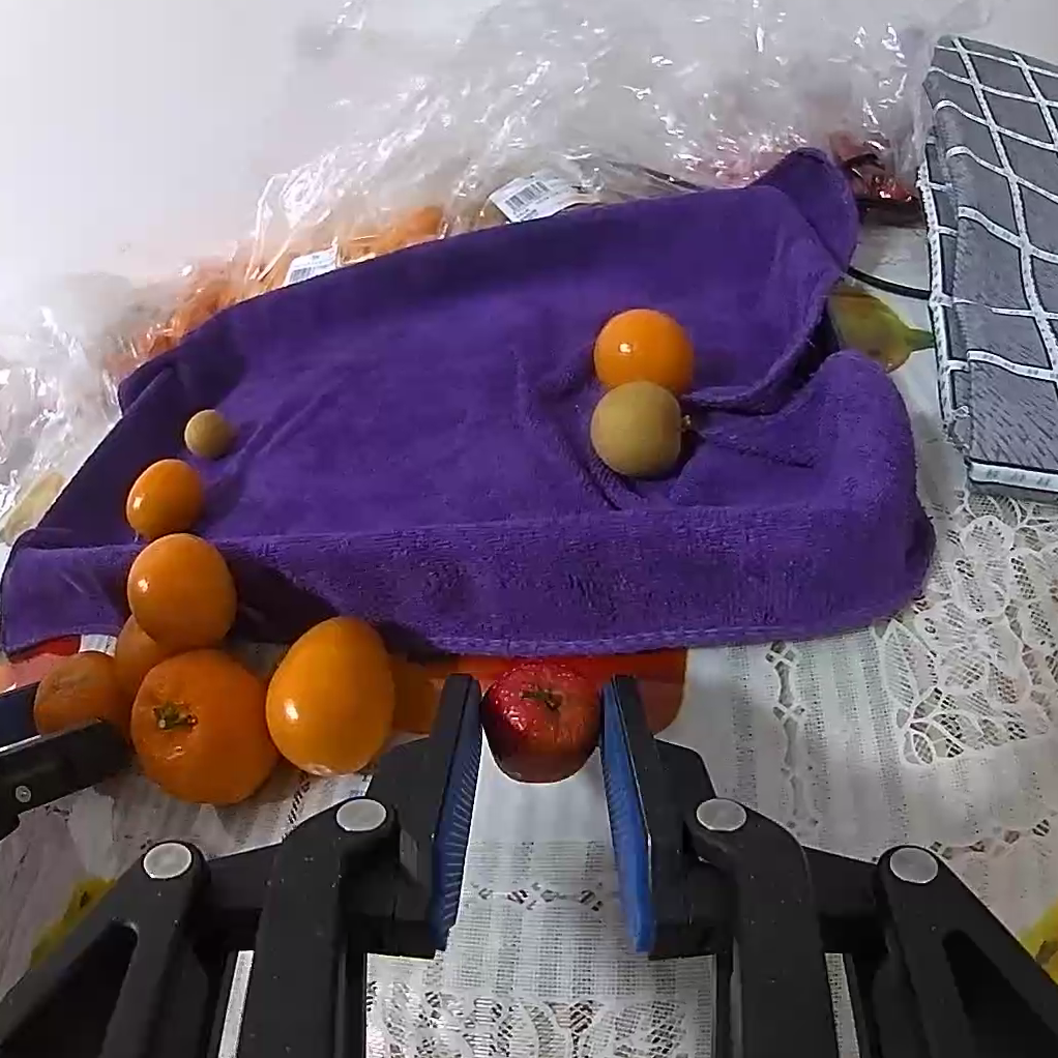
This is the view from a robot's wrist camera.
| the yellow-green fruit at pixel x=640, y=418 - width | 2.6 centimetres |
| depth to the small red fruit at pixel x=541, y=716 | 10.9 centimetres |
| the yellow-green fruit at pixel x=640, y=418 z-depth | 17.5 centimetres |
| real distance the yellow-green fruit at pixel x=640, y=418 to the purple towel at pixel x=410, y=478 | 8.7 centimetres |
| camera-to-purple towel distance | 22.1 centimetres |
